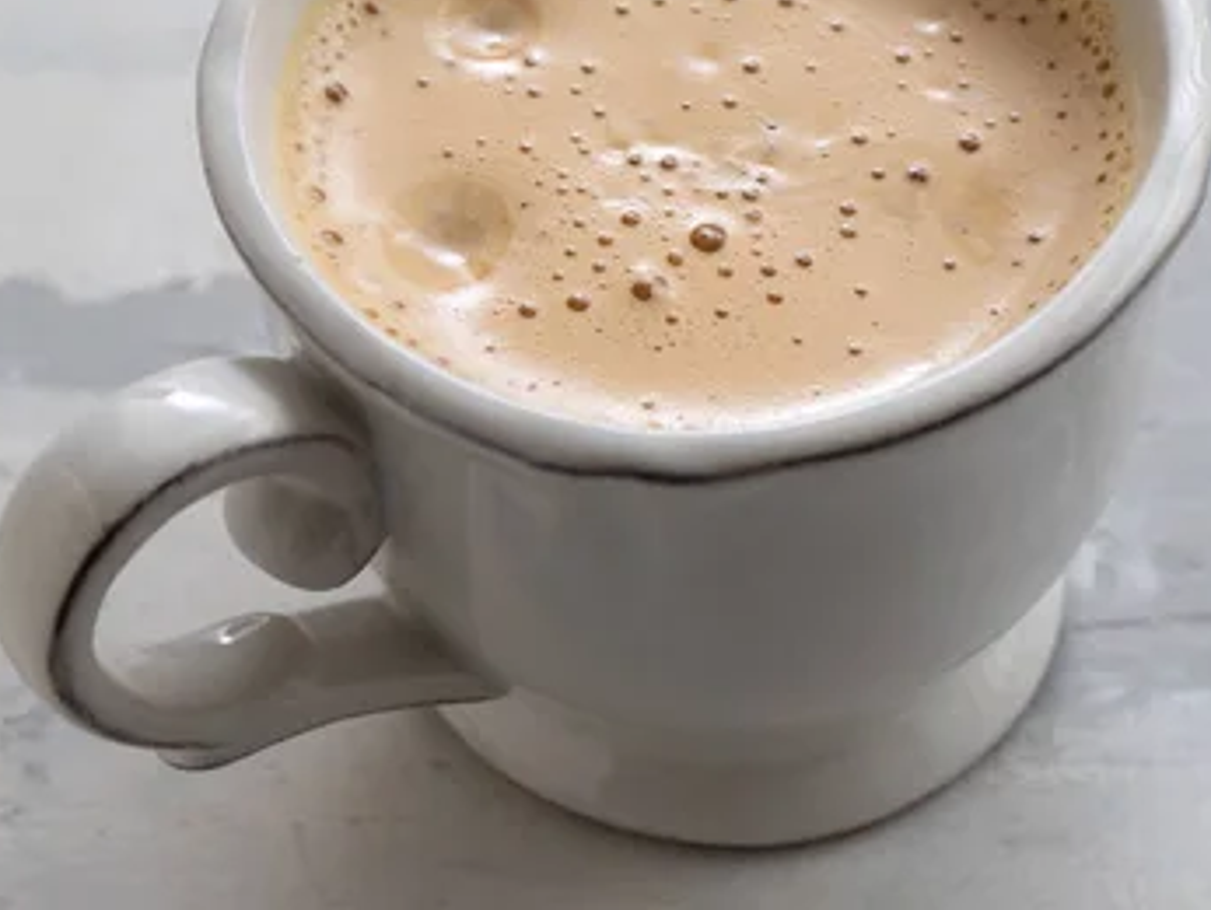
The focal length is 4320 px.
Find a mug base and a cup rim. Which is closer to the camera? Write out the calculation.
Mug base: at (768, 764), depth ~ 42.4 cm
Cup rim: at (750, 439), depth ~ 36.9 cm
Compare the depths: 36.9 < 42.4
Answer: cup rim
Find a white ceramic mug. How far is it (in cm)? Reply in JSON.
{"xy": [600, 526], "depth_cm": 37.6}
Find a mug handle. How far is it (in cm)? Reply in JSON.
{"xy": [264, 523], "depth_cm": 39.7}
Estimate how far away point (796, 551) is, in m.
0.38
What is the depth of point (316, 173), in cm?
40.9
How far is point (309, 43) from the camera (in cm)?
41.6
